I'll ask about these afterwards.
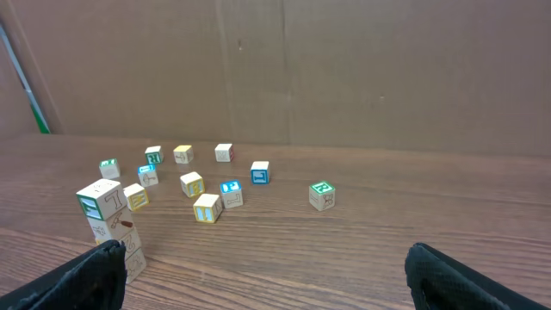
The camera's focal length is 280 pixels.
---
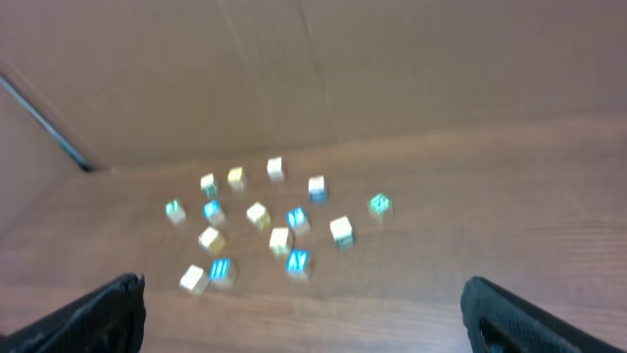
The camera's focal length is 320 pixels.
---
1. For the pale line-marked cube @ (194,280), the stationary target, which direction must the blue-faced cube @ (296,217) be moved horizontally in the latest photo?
left
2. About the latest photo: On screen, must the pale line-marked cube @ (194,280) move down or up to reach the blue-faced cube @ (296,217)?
up
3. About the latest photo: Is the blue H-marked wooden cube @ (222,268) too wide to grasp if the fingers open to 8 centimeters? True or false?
false
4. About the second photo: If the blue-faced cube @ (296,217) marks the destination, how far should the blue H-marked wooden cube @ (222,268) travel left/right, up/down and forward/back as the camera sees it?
11.7 centimeters right, 7.8 centimeters up, 3.7 centimeters forward
